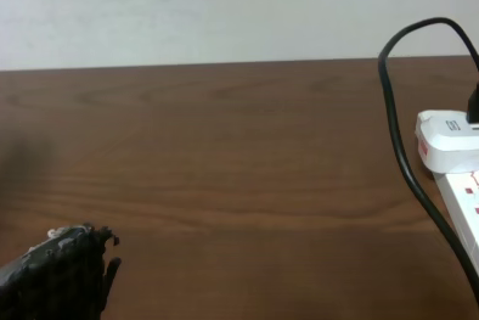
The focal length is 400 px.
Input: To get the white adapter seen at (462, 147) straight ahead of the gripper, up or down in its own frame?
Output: down
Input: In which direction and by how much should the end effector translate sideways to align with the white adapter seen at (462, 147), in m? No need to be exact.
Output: right 0.14
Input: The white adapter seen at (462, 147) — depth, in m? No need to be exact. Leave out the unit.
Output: 0.33
